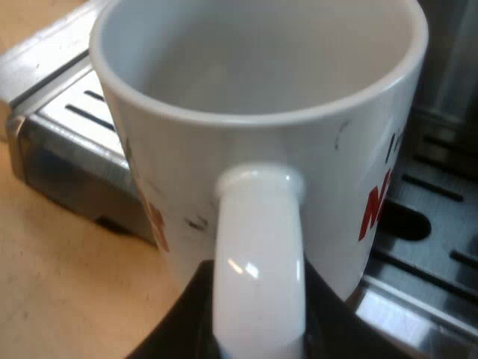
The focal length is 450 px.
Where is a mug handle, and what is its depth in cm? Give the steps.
Location: (259, 292)
Edge pixels: (215, 261), (302, 261)
Span in the image = 302 - 215 = 87 px
True span ≈ 1.5 cm
Depth = focal length × true span / span in the image = 450 × 1.5 / 87 = 7.8 cm
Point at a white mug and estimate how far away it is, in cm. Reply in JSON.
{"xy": [296, 123], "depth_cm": 8.8}
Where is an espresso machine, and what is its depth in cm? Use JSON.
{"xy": [415, 295], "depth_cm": 19.1}
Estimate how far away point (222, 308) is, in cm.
7.4
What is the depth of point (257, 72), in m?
0.16
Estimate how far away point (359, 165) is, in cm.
10.5
